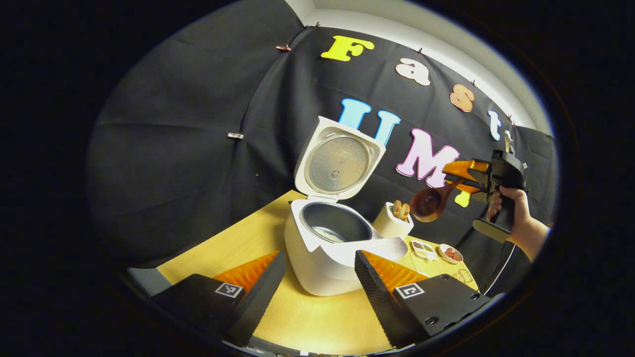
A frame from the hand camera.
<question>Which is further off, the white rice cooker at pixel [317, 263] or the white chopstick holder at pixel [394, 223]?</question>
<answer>the white chopstick holder</answer>
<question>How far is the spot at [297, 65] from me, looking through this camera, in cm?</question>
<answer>68 centimetres</answer>
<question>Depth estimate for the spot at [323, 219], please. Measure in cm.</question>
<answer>48 centimetres</answer>
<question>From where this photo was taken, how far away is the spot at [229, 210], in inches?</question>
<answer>34 inches</answer>
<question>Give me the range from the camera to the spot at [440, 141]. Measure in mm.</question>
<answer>663 millimetres</answer>
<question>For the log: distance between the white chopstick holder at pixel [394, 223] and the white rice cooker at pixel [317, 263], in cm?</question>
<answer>39 centimetres</answer>
